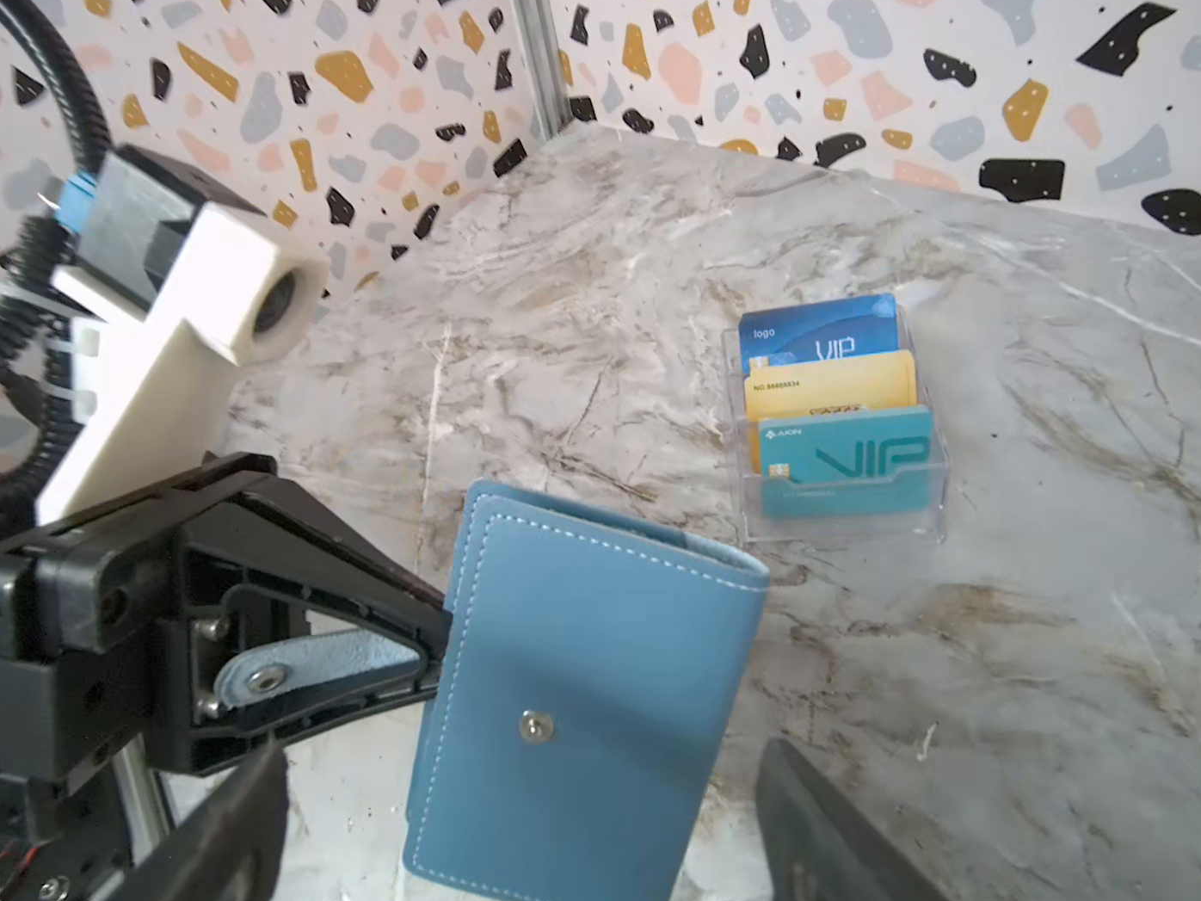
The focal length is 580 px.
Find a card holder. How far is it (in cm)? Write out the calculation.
Position in the image: (586, 712)
Opposite edges: (440, 674), (718, 754)
Apparent span = √((718 − 440)² + (754 − 674)²) = 289 px
True span ≈ 7.4 cm
Distance = focal length × true span ÷ apparent span = 580 × 7.4 ÷ 289 = 14.9 cm
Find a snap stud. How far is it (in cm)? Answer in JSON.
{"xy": [538, 727], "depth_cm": 15.1}
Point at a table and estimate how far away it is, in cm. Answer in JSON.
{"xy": [1050, 694], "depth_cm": 26.2}
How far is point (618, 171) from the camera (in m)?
0.653
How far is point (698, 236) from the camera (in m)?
0.539
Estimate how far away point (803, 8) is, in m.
0.504
